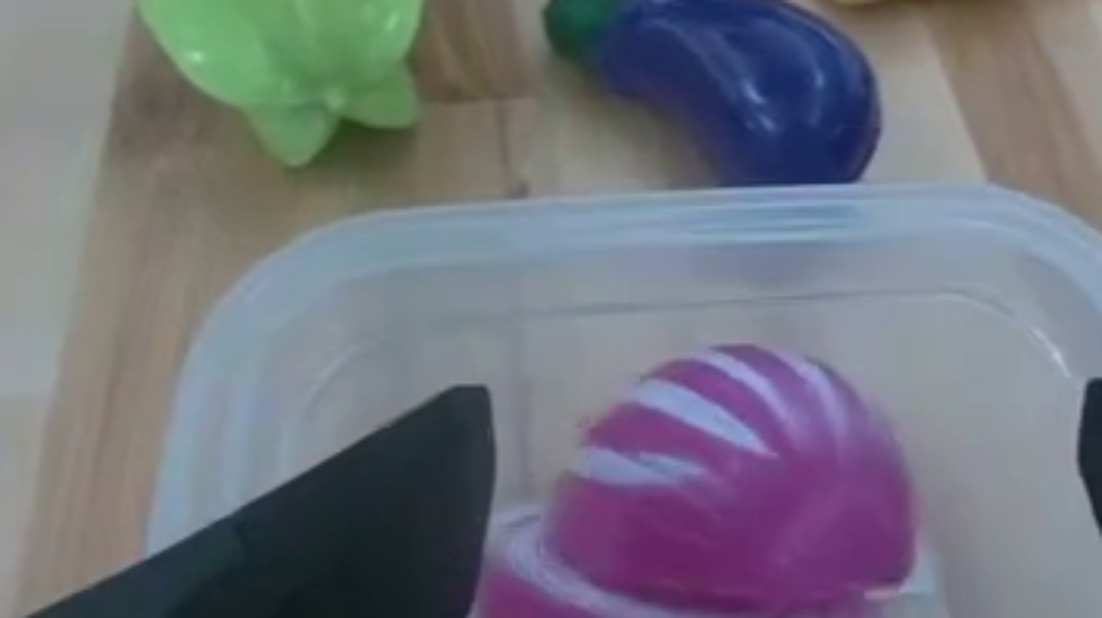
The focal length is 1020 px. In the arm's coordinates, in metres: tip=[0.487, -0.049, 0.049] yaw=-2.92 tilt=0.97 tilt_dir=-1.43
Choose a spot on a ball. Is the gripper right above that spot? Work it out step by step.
Ball: pixel (707, 538)
Spot straight below the gripper: (762, 484)
Error right in the picture ≈ -0.007 m
Error up in the picture ≈ -0.007 m
Picture right, in the arm's axes = (cos(yaw), sin(yaw)) = (cos(-2.92), sin(-2.92)) = (-0.976, -0.220)
Picture up, in the arm's axes = (-sin(yaw), cos(yaw)) = (0.220, -0.976)
Move = error right · picture right + error up · picture up = -0.007 · (-0.976, -0.220) + (-0.007) · (0.220, -0.976) = (0.005, 0.008) m
Goal = tip + move = (0.487, -0.049) + (0.005, 0.008) = (0.492, -0.041) m
Distance to move = √(0.005² + 0.008²) = 0.009 m
Lined up (within 0.02 m)? 0.009 < 0.02, so yes
